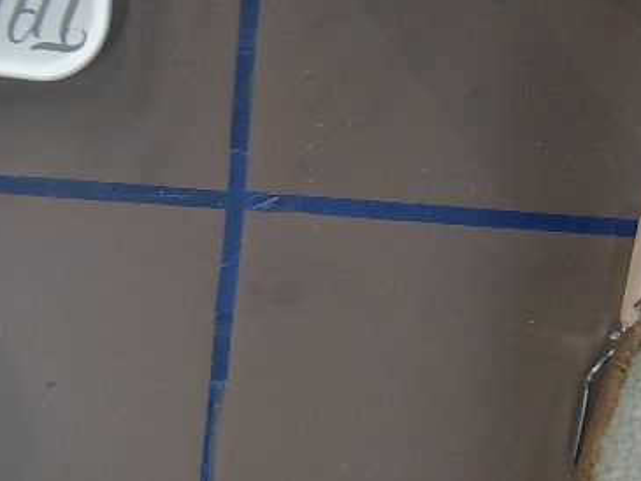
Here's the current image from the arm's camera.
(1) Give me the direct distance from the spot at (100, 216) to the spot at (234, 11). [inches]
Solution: Best guess: 5.0 in.
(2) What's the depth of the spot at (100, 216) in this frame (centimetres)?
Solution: Maybe 43.0 cm.
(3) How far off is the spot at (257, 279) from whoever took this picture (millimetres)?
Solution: The depth is 447 mm.
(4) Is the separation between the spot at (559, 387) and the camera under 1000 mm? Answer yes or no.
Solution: yes
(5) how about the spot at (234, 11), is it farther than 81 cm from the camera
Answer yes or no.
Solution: no
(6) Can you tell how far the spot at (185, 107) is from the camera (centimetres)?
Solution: It's 42.9 cm away.
